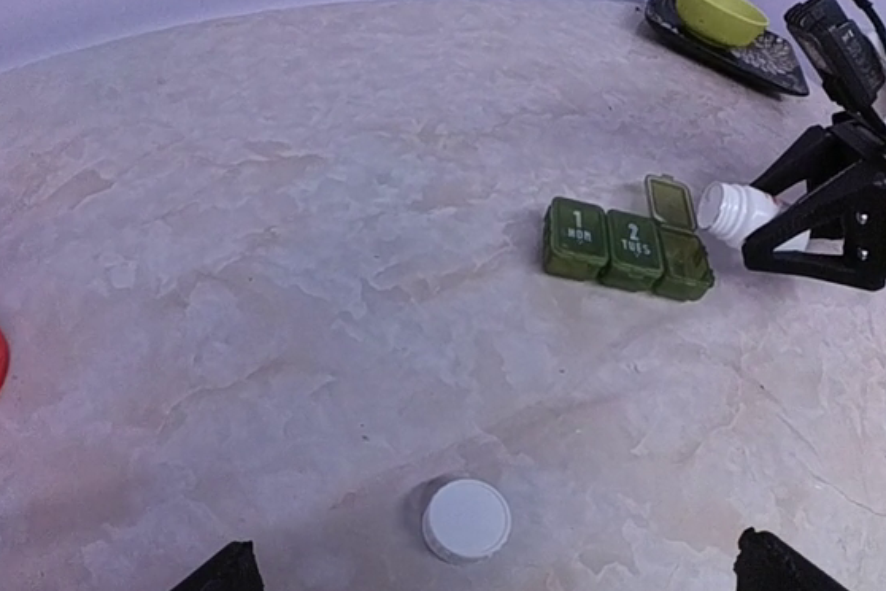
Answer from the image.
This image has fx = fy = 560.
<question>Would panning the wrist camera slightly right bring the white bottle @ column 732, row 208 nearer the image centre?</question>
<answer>yes</answer>
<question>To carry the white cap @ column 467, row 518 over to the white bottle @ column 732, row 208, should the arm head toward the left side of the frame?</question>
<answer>no</answer>
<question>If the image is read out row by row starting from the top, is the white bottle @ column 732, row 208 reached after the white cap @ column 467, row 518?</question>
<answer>no</answer>
